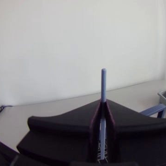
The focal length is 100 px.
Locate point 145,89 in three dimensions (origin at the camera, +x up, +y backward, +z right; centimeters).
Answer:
(-5.4, -63.7, 43.2)

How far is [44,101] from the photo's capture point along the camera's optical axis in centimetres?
68.3

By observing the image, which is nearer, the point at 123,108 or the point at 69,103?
the point at 123,108

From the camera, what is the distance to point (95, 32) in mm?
548

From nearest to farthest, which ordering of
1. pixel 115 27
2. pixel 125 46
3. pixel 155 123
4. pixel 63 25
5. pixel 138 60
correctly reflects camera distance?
pixel 155 123
pixel 63 25
pixel 115 27
pixel 125 46
pixel 138 60

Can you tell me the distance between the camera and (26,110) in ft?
1.949

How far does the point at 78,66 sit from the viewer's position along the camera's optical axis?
0.619m

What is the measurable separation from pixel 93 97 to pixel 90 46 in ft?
1.023

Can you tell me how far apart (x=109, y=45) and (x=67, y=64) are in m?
0.278

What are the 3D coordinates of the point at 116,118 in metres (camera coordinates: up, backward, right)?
(-0.019, -0.051, 0.017)

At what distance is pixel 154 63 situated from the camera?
2.269 ft

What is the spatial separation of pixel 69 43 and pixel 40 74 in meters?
0.256

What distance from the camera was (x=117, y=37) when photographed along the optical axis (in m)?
0.575

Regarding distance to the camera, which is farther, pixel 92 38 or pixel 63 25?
pixel 92 38

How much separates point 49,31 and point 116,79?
20.87 inches

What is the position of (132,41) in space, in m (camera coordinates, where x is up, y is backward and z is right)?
(0.277, -0.596, 0.321)

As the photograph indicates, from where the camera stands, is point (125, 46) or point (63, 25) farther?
point (125, 46)

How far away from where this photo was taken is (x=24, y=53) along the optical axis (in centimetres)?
53.5

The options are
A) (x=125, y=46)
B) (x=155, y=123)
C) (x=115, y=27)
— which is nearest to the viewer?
(x=155, y=123)

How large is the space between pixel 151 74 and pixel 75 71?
61.7cm

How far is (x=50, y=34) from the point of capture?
519 millimetres

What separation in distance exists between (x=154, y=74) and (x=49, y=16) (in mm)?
898

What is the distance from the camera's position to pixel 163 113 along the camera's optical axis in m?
0.199
